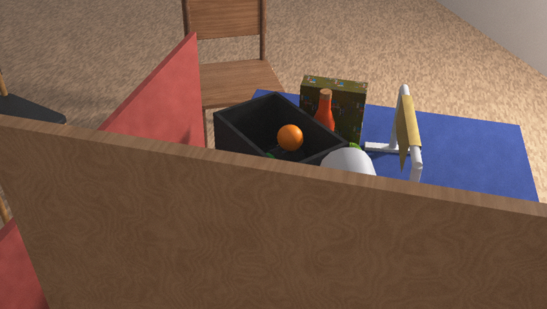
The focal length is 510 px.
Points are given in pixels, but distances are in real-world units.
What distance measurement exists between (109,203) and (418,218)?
341mm

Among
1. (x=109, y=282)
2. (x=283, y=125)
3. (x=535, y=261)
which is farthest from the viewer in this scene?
(x=283, y=125)

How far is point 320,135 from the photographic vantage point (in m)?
1.28

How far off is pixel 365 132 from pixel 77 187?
109.6 cm

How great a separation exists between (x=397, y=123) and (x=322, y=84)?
0.22 meters

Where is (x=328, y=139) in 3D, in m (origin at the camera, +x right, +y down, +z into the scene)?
(0.136, -0.037, 1.256)

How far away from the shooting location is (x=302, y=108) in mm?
1401

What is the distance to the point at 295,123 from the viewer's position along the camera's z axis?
53.32 inches

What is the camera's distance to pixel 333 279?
1.851 ft

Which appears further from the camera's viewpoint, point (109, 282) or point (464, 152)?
point (464, 152)

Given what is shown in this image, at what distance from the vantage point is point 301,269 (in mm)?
568

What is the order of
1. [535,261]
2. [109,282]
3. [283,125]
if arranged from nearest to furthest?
1. [535,261]
2. [109,282]
3. [283,125]

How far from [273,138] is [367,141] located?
0.930ft

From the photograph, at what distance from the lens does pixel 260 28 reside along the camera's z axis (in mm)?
2614

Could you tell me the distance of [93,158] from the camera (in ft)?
1.79

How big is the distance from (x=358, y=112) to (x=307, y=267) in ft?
2.81

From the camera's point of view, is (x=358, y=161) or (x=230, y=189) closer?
(x=230, y=189)

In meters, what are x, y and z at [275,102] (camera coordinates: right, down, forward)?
(0.004, -0.143, 1.405)

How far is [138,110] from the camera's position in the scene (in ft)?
4.52

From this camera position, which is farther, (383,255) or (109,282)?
(109,282)

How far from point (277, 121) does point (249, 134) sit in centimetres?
8.7

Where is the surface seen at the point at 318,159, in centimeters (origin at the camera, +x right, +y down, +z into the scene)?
(10.3, 1.3, 116.8)

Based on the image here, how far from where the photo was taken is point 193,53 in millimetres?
1703
